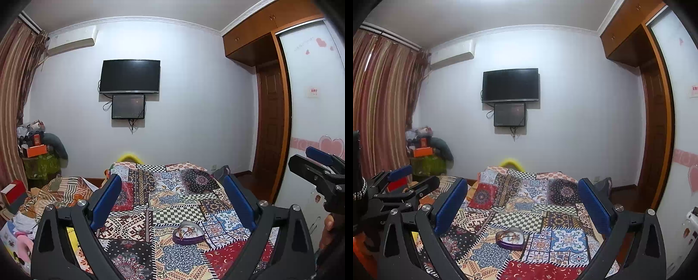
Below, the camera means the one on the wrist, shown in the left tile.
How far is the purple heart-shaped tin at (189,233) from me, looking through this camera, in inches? Looks like 13.6 in.
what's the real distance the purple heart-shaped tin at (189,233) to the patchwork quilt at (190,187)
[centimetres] Somewhere around 51.5 cm.
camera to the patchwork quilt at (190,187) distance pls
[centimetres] It's roughly 85.6 cm from the lens.
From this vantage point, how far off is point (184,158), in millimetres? The camera is 1805 mm from point (184,158).
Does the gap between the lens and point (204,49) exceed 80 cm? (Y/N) Y
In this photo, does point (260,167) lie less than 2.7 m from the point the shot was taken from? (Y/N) Y
